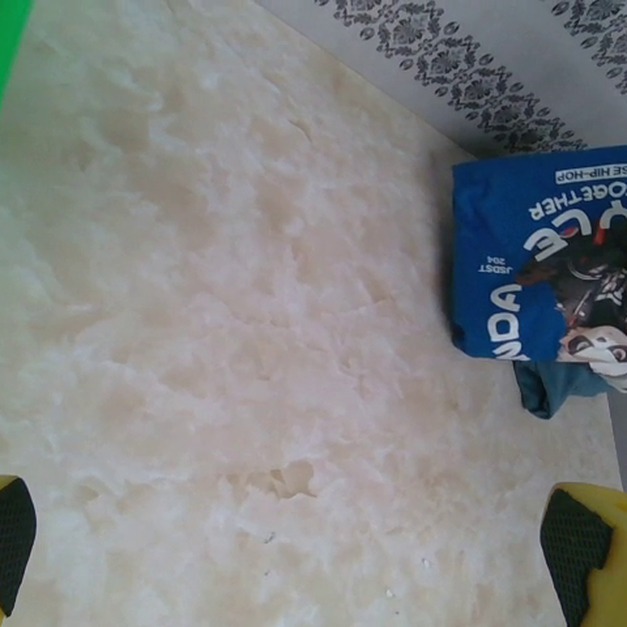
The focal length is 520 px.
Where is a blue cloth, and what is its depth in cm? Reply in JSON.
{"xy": [547, 290], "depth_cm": 49.0}
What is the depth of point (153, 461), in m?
0.314
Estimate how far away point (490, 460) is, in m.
0.530
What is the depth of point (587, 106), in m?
0.588
